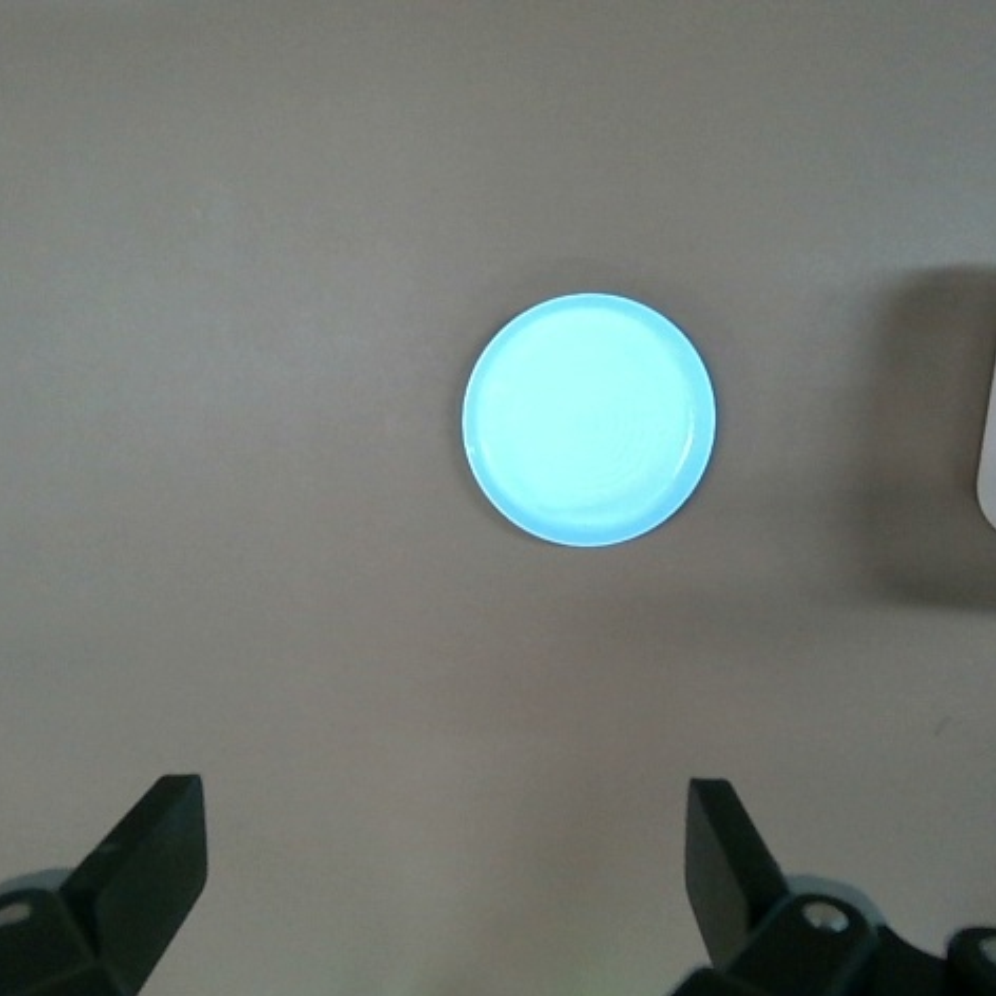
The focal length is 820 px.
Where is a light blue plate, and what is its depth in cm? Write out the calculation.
Pixel: (589, 395)
Endpoints: (463, 419), (714, 419)
Size in the image = 714 − 463 = 251 px
True size ≈ 18.6 cm
Depth = focal length × true size ÷ size in the image = 820 × 18.6 ÷ 251 = 60.8 cm
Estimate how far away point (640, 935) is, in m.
0.681
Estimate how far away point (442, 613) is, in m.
0.648
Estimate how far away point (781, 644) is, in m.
0.643
